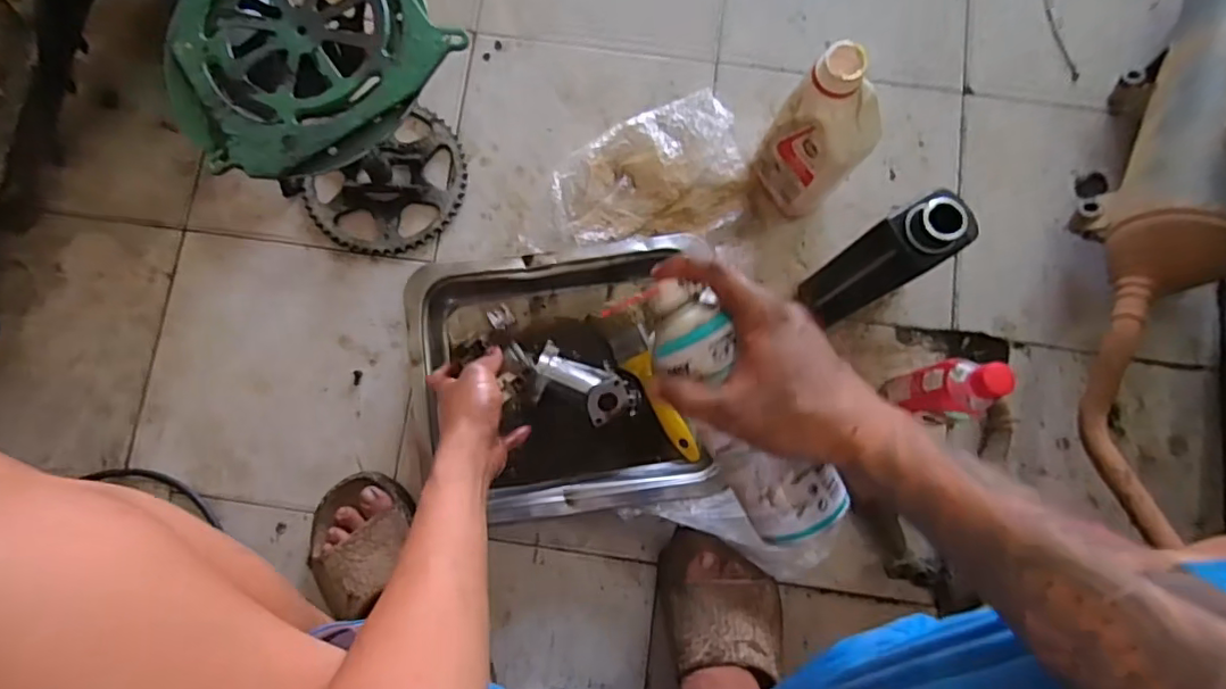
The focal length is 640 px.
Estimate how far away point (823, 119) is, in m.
0.62
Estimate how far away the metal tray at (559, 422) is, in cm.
67.8
